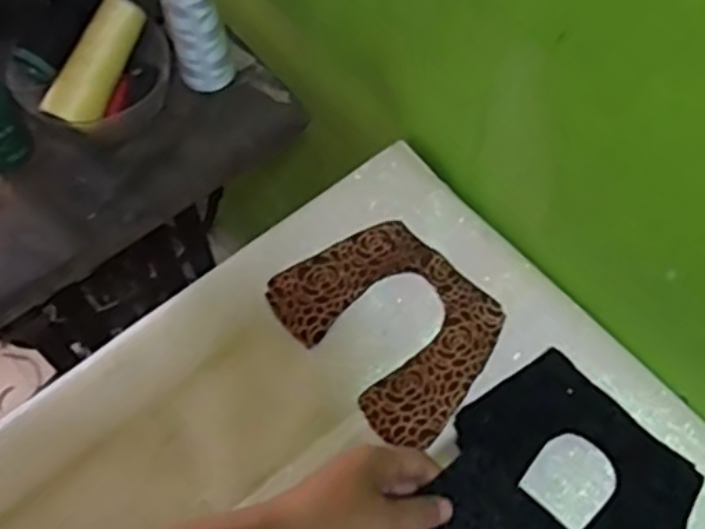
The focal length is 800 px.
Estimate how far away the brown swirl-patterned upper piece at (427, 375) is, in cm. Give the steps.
Edges: (286, 268), (436, 441)
True size ~ 17.0 cm
Size in the image = sqrt((436 - 286)**2 + (441 - 268)**2) = 229 px
Distance = focal length * true size / size in the image = 800 * 17.0 / 229 = 59.4 cm
